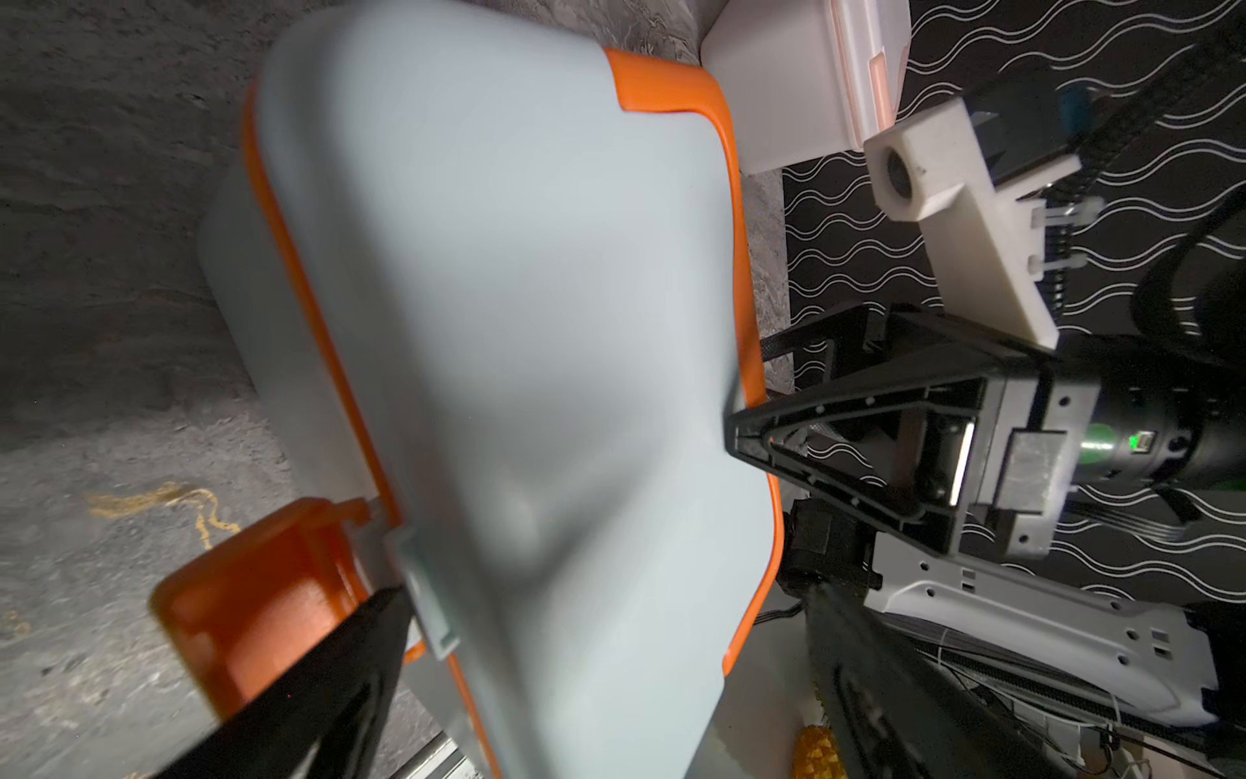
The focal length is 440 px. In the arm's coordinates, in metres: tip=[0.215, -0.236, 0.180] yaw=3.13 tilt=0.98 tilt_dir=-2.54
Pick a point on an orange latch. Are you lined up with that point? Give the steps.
Orange latch: pixel (256, 593)
Going straight down, the gripper lands at: (333, 491)
Gap right in the image: about -0.053 m
Gap up in the image: about 0.009 m (measured parallel to the ground, though from here the point appears below the landing spot)
Image right, in the arm's axes = (cos(yaw), sin(yaw)) = (cos(3.13), sin(3.13)) = (-1.000, 0.012)
Image up, in the arm's axes = (-sin(yaw), cos(yaw)) = (-0.012, -1.000)
Move = gap right * image right + gap up * image up = -0.053 * (-1.000, 0.012) + 0.009 * (-0.012, -1.000) = (0.053, -0.010) m
Target = tip + move = (0.215, -0.236) + (0.053, -0.010) = (0.268, -0.246) m
Distance to move = sqrt(0.053^2 + (-0.010)^2) = 0.054 m
Lined up (within 0.02 m)? 0.054 >= 0.02, so no
